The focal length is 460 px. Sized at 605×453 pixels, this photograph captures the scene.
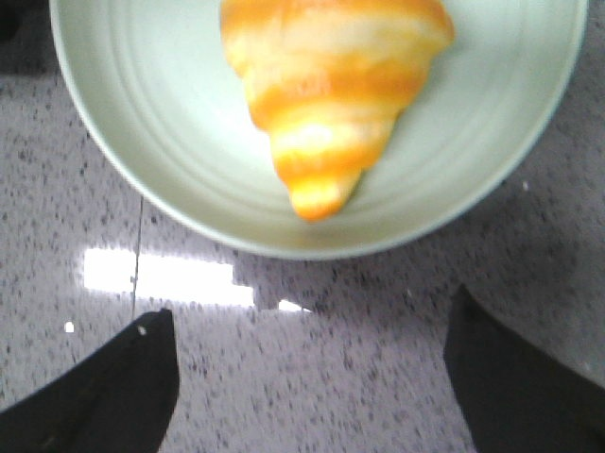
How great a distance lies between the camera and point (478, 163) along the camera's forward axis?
17.6 cm

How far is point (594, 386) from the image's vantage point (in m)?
0.076

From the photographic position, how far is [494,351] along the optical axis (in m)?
0.089

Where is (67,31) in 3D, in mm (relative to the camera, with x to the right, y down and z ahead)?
(-90, -71, 182)

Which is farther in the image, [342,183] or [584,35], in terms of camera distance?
[584,35]

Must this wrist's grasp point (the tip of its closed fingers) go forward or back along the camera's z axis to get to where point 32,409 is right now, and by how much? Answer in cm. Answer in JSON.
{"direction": "back", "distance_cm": 4.3}

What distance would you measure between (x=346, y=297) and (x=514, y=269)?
7.2 cm

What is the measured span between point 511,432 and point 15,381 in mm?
217

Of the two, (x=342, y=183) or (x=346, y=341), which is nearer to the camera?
(x=342, y=183)

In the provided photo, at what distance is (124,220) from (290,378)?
4.03 inches

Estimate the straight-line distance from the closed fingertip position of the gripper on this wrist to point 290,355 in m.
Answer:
0.095

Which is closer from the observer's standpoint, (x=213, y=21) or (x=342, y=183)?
(x=342, y=183)

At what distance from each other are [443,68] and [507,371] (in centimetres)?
14.1

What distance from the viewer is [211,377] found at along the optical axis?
0.209m

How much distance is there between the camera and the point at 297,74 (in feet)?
0.516

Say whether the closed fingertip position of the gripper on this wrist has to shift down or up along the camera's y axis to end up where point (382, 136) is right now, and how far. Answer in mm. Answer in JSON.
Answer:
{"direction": "up", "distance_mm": 61}

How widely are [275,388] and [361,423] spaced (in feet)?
0.132

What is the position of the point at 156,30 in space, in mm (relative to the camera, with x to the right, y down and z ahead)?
(-61, -79, 200)

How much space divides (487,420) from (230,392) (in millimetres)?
139

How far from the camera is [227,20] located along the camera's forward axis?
16.8 cm

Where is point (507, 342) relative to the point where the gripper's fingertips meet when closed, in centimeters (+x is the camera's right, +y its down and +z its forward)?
(3.7, -0.7, -2.5)

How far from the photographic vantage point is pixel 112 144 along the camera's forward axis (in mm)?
184

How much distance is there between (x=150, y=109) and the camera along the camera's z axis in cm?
19.9

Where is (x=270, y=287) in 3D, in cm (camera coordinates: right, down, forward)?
(-1.3, 3.2, 20.6)

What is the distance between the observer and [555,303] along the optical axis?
0.197 meters
